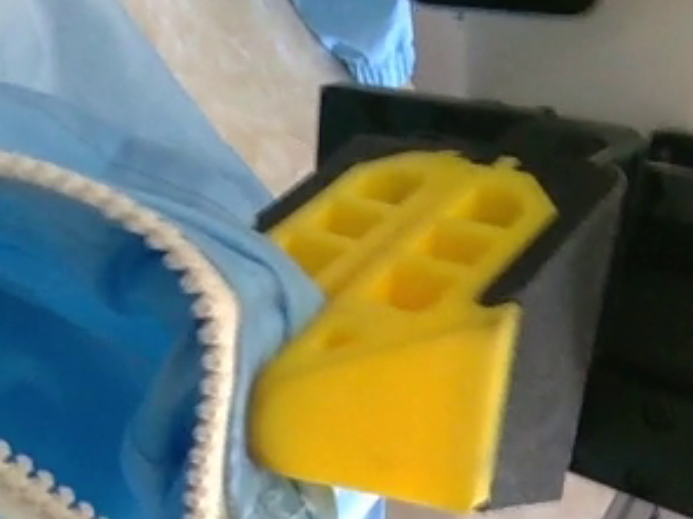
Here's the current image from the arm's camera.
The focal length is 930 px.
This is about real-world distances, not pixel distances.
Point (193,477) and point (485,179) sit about 7 centimetres from each other.
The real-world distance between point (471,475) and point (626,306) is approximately 6 centimetres.
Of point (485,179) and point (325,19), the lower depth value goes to point (485,179).
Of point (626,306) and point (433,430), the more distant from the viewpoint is point (626,306).
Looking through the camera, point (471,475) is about 14 centimetres away.
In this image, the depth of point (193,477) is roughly 12 centimetres.
